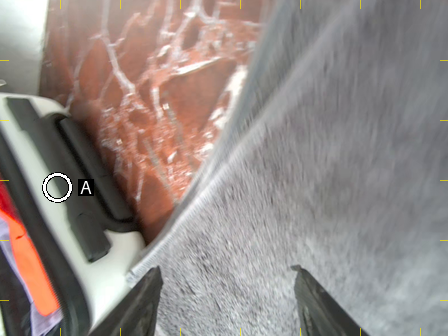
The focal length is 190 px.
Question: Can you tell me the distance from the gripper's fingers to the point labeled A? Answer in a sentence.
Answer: From the fingertips, the distance to the point labeled A comes to 8.3 in.

